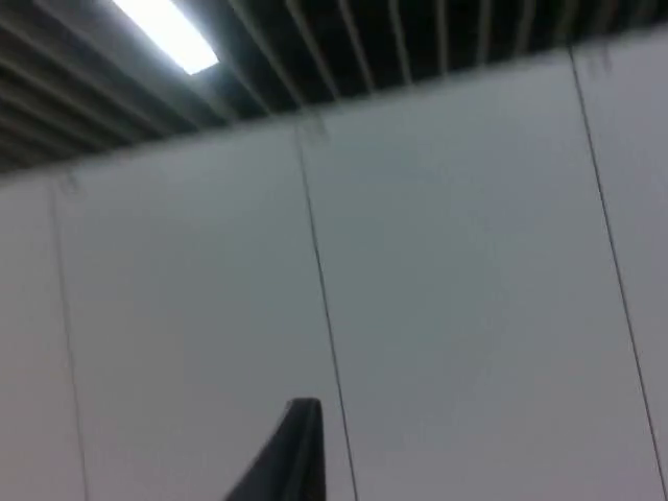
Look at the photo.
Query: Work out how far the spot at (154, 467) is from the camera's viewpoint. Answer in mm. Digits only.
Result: 912
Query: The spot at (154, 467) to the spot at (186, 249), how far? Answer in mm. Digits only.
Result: 311
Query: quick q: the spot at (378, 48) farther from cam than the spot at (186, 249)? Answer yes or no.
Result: yes
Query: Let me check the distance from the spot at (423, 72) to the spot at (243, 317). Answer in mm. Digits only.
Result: 2051
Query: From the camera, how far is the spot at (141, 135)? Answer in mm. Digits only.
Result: 2811
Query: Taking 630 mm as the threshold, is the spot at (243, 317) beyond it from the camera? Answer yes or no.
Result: yes
